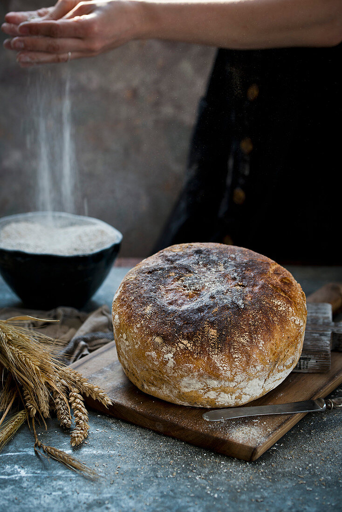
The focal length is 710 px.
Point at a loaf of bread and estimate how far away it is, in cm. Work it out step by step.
Pixel: (209, 324)
Edges: (113, 326), (304, 323)
Apparent size = √((304 − 113)² + (326 − 323)²) = 191 px
Real size ≈ 21.1 cm
Distance from the camera = focal length × real size / apparent size = 710 × 21.1 / 191 = 78.4 cm
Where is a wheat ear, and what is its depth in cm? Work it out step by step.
Pixel: (64, 457)
Edges: (32, 428), (96, 478)
Apparent size = √((96 − 32)² + (478 − 428)²) = 81 px
Real size ≈ 8.1 cm
Distance from the camera = focal length × real size / apparent size = 710 × 8.1 / 81 = 71.0 cm
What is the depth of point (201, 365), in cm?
74.9
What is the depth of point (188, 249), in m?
0.903
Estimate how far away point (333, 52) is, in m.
0.938
